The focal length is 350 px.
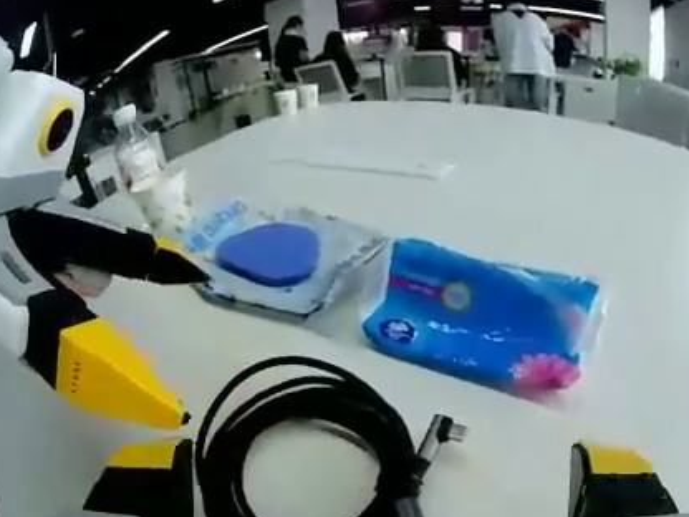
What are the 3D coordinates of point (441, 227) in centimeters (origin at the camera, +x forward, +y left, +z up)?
(31.4, -8.9, 2.9)

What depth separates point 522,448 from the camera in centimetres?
13.3

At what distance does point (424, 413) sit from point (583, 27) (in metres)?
5.910

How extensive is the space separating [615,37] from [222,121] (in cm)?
583.0

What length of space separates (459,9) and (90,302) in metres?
3.528

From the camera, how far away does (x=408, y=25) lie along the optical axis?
2.882 m

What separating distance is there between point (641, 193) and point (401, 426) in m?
0.452

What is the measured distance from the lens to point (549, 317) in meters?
0.173

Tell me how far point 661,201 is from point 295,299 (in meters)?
0.468

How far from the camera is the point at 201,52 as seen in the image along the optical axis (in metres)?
4.591

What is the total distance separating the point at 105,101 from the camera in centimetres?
397.4

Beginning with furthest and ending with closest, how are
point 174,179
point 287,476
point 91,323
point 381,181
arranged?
point 381,181 > point 174,179 > point 287,476 > point 91,323

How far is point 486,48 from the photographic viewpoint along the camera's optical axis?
270.9 centimetres

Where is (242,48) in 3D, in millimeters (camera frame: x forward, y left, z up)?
(4882, 1746, 3491)

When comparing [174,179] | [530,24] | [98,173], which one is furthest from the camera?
[530,24]

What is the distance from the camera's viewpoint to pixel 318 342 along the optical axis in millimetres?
219

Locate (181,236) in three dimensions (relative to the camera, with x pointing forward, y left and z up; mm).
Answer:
(371, 187, 29)

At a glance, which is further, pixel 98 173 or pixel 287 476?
pixel 98 173

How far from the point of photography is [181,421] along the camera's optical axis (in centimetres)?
9.4

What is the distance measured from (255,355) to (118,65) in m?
5.912

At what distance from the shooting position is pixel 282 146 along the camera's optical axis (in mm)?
684

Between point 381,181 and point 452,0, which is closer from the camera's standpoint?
point 381,181

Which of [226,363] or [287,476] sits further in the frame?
[226,363]
